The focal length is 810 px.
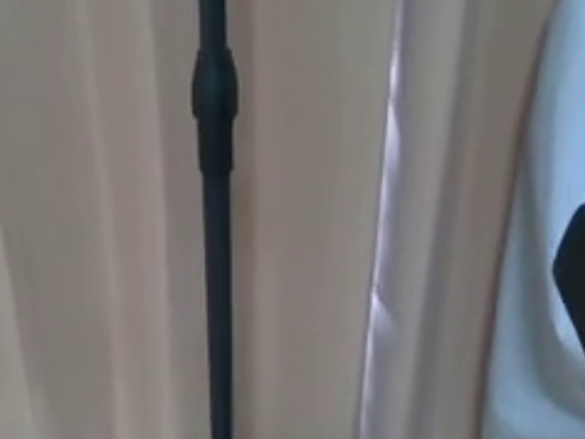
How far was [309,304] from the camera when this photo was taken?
0.913m

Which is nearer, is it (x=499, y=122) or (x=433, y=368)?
(x=499, y=122)

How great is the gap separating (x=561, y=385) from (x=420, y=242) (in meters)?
0.208

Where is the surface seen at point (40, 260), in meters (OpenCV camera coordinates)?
(-0.274, 0.044, 0.845)

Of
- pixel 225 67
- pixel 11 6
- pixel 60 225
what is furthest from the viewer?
pixel 60 225

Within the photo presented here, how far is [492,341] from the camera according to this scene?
91.9 centimetres

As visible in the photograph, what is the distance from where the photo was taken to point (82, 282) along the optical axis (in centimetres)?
88.4

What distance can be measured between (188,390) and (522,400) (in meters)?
0.383

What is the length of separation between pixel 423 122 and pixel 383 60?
70mm

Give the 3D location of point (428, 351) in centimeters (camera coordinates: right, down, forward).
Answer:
(14.9, 15.1, 92.8)

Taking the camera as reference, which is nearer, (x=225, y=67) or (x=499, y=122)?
(x=225, y=67)

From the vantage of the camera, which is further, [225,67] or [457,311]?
[457,311]

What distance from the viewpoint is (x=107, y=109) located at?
2.547 ft

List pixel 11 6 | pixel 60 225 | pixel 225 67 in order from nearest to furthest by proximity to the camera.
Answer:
pixel 225 67, pixel 11 6, pixel 60 225

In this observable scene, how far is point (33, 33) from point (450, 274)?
49.3cm

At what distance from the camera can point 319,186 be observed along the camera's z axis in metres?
0.833

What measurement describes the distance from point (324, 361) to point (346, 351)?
0.033m

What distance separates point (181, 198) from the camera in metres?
0.820

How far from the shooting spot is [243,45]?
30.22 inches

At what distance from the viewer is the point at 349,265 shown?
870 mm

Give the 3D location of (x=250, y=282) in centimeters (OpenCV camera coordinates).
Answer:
(-5.2, 7.3, 91.9)

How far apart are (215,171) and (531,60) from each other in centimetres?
35.8

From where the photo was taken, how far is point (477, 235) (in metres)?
0.868
